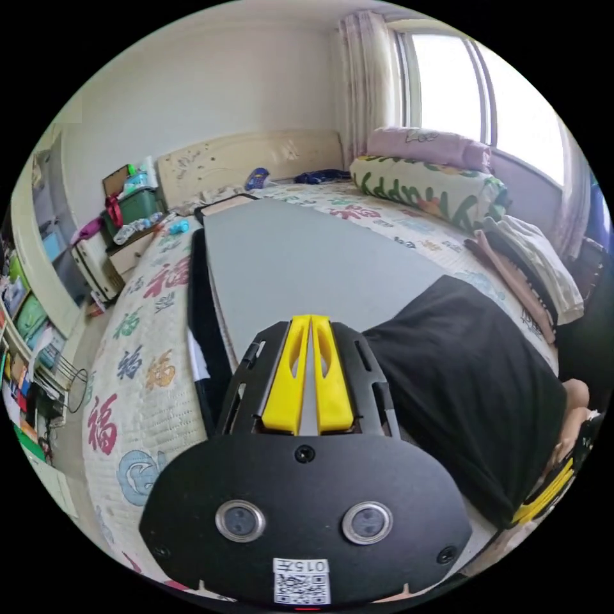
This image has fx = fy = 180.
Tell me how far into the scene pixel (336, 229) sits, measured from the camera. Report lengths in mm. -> 651
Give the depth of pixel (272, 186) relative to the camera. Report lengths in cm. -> 182
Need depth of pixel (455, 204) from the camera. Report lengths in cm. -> 74
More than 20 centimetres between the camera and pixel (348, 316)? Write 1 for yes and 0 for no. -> 1
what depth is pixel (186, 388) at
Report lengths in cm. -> 26
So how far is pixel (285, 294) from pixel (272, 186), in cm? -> 210
